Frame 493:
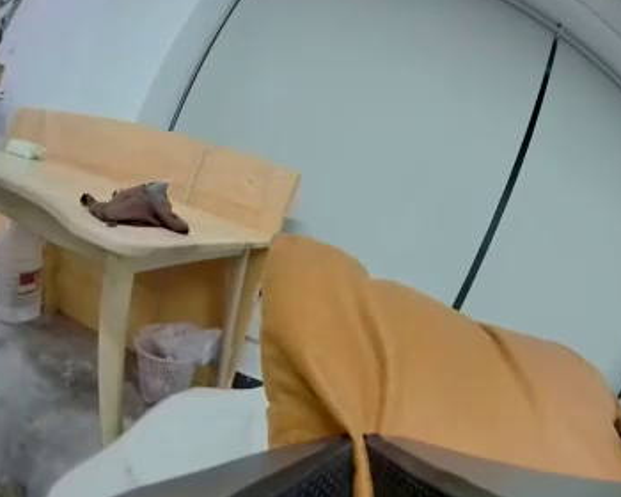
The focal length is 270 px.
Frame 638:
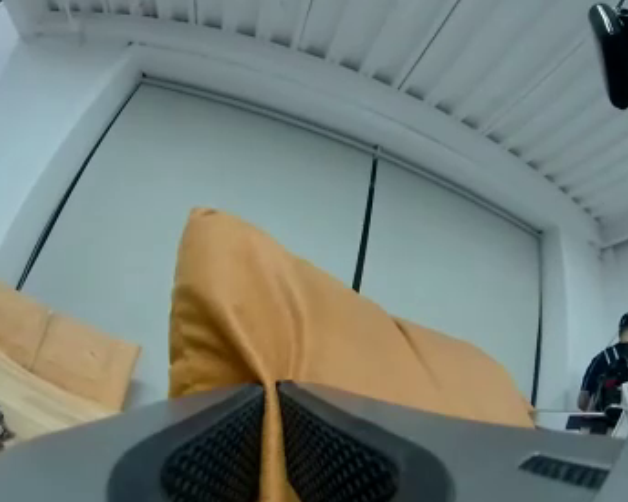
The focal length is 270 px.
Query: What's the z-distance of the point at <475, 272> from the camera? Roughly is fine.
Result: Around 1.8 metres.
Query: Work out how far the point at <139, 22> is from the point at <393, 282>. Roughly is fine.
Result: ~2.4 metres
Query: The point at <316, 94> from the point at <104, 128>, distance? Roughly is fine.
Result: roughly 1.4 metres
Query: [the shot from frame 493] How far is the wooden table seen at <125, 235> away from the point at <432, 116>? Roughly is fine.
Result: ~1.4 metres
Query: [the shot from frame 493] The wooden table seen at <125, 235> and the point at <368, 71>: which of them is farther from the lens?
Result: The more distant is the point at <368, 71>.
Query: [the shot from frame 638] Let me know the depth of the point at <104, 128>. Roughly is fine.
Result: It's about 1.4 metres away.
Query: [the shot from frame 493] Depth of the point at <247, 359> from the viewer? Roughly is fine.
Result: It's 1.1 metres away.
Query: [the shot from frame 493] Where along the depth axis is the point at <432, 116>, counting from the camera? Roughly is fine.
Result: Around 1.2 metres.
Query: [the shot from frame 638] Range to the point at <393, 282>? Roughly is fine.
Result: That's 1.6 metres.
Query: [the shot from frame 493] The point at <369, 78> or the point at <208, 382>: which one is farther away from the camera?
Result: The farther one is the point at <369, 78>.
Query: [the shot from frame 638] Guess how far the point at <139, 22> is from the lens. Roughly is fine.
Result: I'd estimate 1.3 metres.
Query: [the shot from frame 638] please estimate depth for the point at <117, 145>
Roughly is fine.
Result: Around 1.4 metres.
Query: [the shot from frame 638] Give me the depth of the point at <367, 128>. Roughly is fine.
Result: About 1.7 metres.
